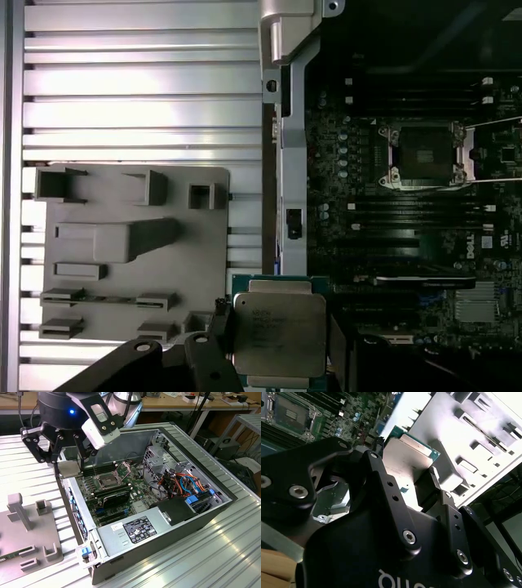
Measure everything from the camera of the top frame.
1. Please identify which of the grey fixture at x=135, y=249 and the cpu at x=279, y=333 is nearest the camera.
The cpu
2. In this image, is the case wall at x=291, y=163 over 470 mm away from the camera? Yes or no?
No
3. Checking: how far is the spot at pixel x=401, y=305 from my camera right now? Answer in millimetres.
352 mm
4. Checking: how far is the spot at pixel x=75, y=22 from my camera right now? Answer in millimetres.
392 mm
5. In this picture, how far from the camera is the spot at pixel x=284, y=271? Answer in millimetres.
210 mm
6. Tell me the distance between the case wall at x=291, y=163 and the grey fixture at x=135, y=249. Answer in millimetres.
143 mm
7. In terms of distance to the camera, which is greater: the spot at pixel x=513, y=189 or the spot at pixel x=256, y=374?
The spot at pixel x=513, y=189
